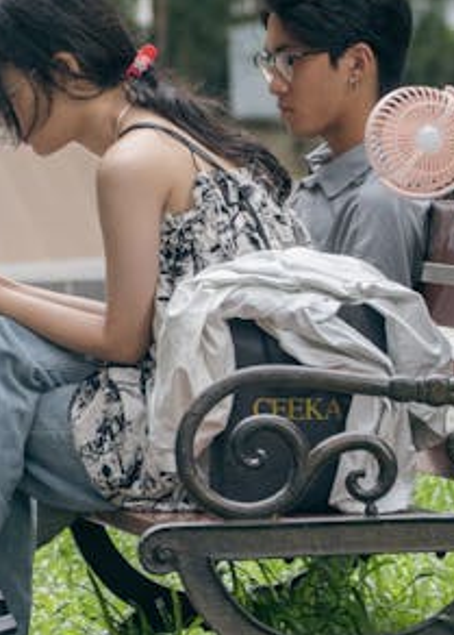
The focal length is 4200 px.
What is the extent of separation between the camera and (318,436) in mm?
6641

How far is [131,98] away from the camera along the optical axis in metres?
7.29

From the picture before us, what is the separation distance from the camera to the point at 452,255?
7.24 metres

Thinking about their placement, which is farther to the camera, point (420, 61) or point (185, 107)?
point (420, 61)

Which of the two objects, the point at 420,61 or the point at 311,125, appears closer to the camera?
the point at 311,125

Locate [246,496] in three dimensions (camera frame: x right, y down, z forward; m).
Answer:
(0.03, 0.28, 6.63)

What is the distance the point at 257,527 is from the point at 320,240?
1.21 metres

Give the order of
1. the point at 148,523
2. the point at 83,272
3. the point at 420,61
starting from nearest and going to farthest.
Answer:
the point at 148,523, the point at 83,272, the point at 420,61

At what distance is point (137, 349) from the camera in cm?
696

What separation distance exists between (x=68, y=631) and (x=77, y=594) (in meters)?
0.62

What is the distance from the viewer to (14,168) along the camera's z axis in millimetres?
23265

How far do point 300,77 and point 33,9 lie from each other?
511 millimetres

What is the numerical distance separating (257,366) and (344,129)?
1.05 metres

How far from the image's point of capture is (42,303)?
7.01m

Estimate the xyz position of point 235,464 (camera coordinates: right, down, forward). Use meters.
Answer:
(0.01, 0.23, 6.52)

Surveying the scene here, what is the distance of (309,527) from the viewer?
21.3ft

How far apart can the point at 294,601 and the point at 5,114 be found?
986 millimetres

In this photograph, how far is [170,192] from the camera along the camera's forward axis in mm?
7000

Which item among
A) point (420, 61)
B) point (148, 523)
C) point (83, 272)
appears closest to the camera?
point (148, 523)

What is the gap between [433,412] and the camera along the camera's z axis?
6835 millimetres

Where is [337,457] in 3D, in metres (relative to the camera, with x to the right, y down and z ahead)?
(0.17, 0.22, 6.58)

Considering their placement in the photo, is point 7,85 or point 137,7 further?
point 137,7

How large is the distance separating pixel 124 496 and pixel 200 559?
1.69 ft
